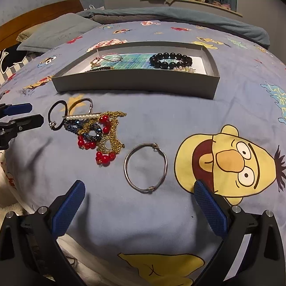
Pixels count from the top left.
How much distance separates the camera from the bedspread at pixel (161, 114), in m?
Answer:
0.156
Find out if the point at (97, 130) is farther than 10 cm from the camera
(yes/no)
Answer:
yes
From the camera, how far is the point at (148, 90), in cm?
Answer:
18.1
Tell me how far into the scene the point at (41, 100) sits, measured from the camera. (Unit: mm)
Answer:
227
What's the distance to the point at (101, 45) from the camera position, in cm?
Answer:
40.8
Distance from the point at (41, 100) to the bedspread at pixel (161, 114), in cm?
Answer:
26.2
